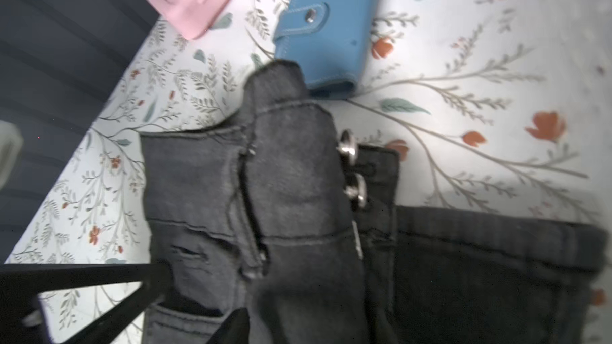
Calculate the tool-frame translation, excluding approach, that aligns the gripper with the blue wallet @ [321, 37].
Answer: right by 0.3 centimetres; up by 10.8 centimetres
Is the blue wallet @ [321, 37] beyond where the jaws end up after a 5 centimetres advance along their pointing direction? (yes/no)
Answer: yes
